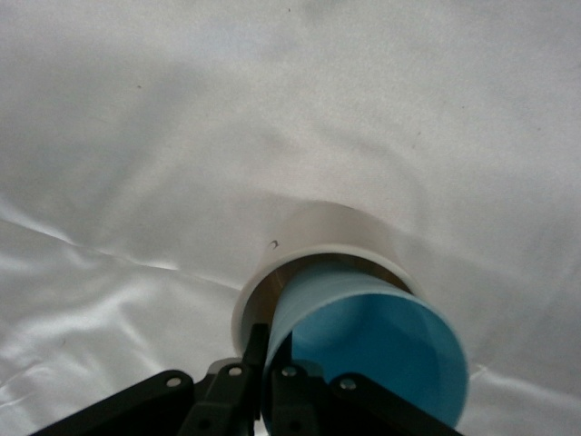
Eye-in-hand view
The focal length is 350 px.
Q1. Depth estimate for the point at column 55, row 54, please. (Unit: inches)
A1. 8.6in

Q2. Depth-wise, how much farther is the point at column 136, row 88 than the point at column 221, row 379 in inches?
A2. 4.2in

Q3. Where in the image do you see the blue cup, and how far from the camera (in inches)?
A3. column 372, row 350, 7.7in

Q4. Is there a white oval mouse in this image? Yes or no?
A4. No

Q5. How far away does the white mug at column 313, row 232 sit from the point where this was shot in inches?
A5. 7.9in

